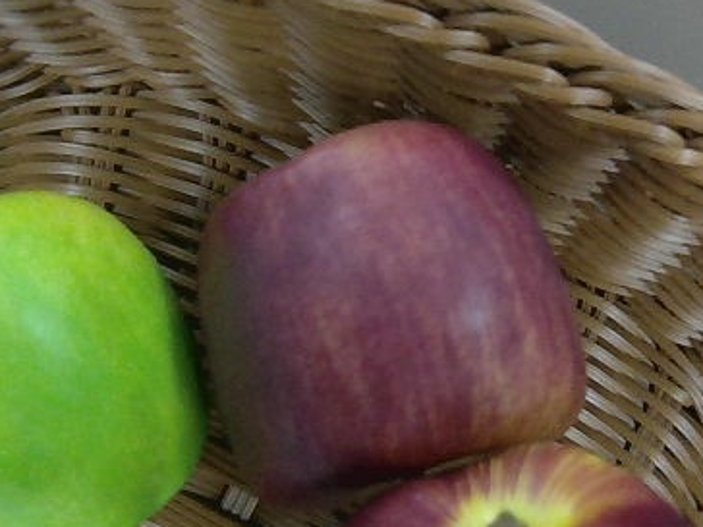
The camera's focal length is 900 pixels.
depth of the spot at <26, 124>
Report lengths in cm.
23.3
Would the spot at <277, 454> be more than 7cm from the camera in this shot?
Yes.
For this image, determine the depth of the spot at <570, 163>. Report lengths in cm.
18.1
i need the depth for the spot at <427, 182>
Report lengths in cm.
15.9
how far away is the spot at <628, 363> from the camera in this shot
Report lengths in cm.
21.8
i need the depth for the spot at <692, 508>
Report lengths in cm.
21.7
